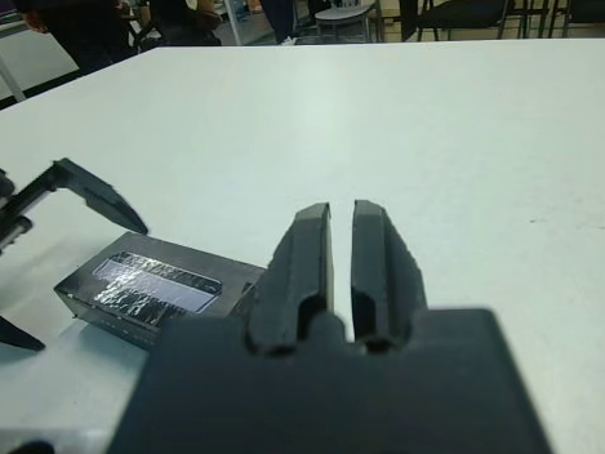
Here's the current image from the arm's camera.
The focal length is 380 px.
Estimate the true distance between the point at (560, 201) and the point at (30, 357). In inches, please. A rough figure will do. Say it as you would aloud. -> Fourteen inches
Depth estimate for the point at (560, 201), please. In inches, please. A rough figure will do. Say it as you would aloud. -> Ten inches
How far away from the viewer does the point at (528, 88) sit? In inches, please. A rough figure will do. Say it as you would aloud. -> Fifteen inches
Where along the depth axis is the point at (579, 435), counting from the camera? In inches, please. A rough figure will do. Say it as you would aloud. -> Five inches
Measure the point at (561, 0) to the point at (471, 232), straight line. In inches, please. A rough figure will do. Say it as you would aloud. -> One hundred one inches
